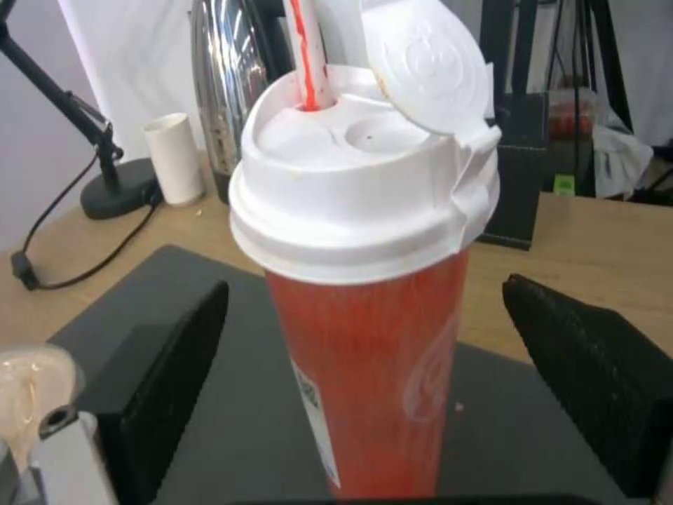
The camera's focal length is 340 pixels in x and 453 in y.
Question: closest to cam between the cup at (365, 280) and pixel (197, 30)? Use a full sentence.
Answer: Of the two, the cup at (365, 280) and pixel (197, 30), the one nearest the camera is the cup at (365, 280).

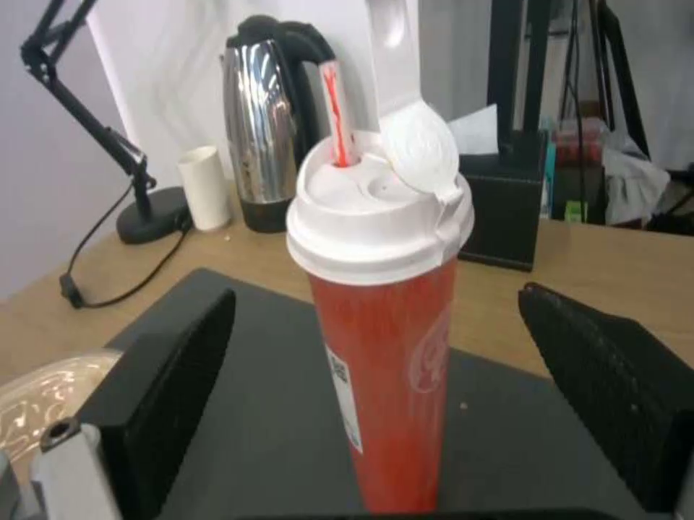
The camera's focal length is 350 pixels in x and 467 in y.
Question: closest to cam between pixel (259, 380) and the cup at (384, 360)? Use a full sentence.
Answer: Of the two, pixel (259, 380) and the cup at (384, 360), the one nearest the camera is the cup at (384, 360).

